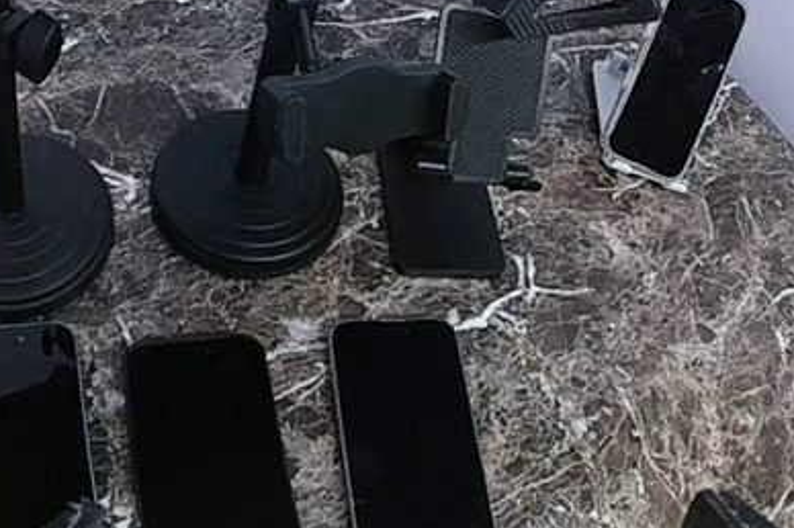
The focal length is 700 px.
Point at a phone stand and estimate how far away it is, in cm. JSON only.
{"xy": [17, 213], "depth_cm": 32.9}
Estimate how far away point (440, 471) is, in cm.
32.4
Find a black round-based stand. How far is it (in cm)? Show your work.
Location: (244, 230)
Edges: (157, 156), (329, 242)
Size in pixels = sqrt((329 - 157)^2 + (242 - 156)^2) = 192 px
Physical size ≈ 10.9 cm
Distance = focal length * physical size / size in pixels = 700 * 10.9 / 192 = 39.7 cm
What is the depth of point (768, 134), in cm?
62.2
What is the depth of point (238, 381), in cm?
32.5
